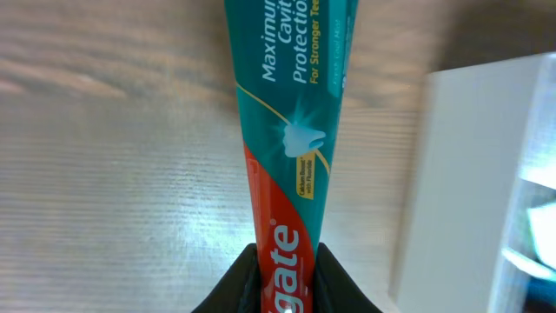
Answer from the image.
Q1. Depth to pixel (x=443, y=42), please.
A1. 20 centimetres.

Q2. Depth reading at pixel (x=203, y=14)?
A2. 18 centimetres.

Q3. distance from camera to pixel (x=216, y=297)?
A3. 6 centimetres.

